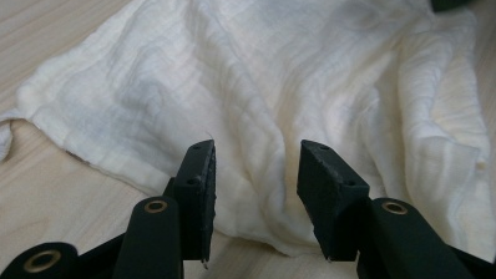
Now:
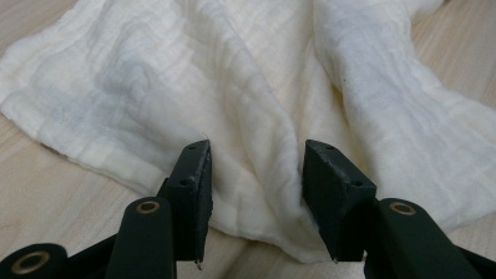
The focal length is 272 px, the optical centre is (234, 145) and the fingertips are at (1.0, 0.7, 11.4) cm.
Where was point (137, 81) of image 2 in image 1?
[153, 99]
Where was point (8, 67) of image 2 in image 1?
[38, 83]
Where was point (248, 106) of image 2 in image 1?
[247, 124]
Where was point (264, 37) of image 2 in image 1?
[264, 62]
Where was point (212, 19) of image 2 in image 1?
[219, 46]
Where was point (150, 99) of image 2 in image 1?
[163, 114]
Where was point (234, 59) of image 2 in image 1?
[237, 82]
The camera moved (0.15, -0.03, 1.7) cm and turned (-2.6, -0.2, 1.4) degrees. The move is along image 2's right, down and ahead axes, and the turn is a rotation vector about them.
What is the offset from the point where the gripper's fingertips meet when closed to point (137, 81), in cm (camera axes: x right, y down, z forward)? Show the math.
Same point in image 1: (153, 99)
Lens distortion: small
Without the rotation = (153, 99) rotated by (2.6, 0.2, -1.4) degrees = (152, 88)
Parallax in x = 152 - 137 = 15 px
Pixels from centre = 152 - 234 = -82 px
Depth = (focal length · move right - pixels from centre · move ahead) / parallax = (272 · 0.15 - (-82) · 1.7) / 15 = (40.8 - (-139.4)) / 15 = 180.2 / 15 = 12.0 cm
Right of the camera = (x - centre x) · depth / focal length = (137 - 234) · 12.0 / 272 = -4.3 cm
Down from the camera = (y - centre y) · depth / focal length = (81 - 145) · 12.0 / 272 = -2.8 cm
Offset = (right, down, depth) - fingertips = (-4.3, -2.8, 12.0) - (1.0, 0.7, 11.4) = (-5.3, -3.5, 0.6) cm
Would closing now pinch that exact spot? no
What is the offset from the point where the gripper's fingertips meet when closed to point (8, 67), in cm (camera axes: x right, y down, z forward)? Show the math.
Same point in image 1: (38, 83)
Lens distortion: small
Without the rotation = (38, 83) rotated by (2.6, 0.2, -1.4) degrees = (36, 75)
Parallax in x = 36 - 8 = 28 px
Pixels from centre = 36 - 234 = -198 px
Depth = (focal length · move right - pixels from centre · move ahead) / parallax = (272 · 0.15 - (-198) · 1.7) / 28 = (40.8 - (-336.6)) / 28 = 377.4 / 28 = 13.5 cm
Right of the camera ≈ -11.4 cm
Down from the camera ≈ -3.9 cm
Offset = (right, down, depth) - fingertips = (-11.4, -3.9, 13.5) - (1.0, 0.7, 11.4) = (-12.4, -4.6, 2.1) cm
Would closing now pinch that exact spot? no
